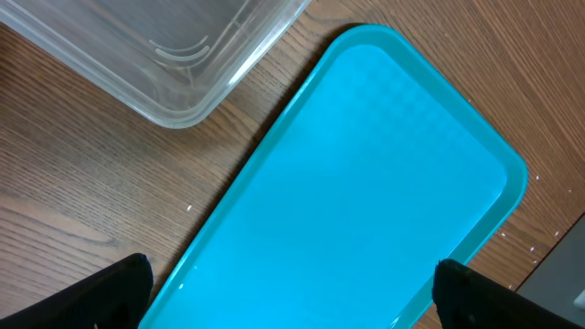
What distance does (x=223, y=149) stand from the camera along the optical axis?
0.264m

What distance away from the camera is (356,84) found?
10.64 inches

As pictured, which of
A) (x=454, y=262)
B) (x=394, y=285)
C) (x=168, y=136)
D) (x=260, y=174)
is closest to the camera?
(x=454, y=262)

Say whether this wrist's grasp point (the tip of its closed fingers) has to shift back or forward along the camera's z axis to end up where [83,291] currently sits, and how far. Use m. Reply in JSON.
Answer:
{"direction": "back", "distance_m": 0.028}

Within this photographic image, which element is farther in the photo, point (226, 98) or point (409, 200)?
point (409, 200)

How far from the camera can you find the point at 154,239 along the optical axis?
27.6 cm

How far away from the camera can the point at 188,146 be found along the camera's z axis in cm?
25.6

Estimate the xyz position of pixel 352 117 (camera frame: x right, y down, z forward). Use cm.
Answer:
(5.6, -4.5, 28.0)

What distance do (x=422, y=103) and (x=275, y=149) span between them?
0.502ft

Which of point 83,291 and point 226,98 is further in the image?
point 226,98

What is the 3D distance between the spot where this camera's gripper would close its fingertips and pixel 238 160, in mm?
186

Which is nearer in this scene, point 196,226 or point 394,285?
point 196,226

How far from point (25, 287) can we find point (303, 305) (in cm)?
27.0

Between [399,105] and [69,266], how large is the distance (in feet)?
1.119

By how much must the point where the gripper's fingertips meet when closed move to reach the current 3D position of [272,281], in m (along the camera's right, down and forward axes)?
(-0.021, 0.092, 0.227)

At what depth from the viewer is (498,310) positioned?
0.218 ft

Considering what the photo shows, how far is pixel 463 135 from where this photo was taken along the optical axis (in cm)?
31.8

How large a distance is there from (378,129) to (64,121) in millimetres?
268

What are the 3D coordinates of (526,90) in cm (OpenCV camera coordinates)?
(25.5, -8.3, 32.2)

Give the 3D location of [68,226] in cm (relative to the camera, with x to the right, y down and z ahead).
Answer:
(-19.4, 5.2, 25.3)

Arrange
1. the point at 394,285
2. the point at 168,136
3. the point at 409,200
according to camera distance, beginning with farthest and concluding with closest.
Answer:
the point at 394,285 > the point at 409,200 > the point at 168,136

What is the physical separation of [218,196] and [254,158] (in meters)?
0.052

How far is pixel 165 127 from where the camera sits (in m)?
0.243

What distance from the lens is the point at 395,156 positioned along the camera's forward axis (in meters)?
0.306

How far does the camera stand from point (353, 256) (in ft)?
1.106

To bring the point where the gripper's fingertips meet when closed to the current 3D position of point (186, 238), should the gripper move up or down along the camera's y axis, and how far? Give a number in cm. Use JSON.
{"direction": "down", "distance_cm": 3.7}

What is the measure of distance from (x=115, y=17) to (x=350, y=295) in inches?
14.18
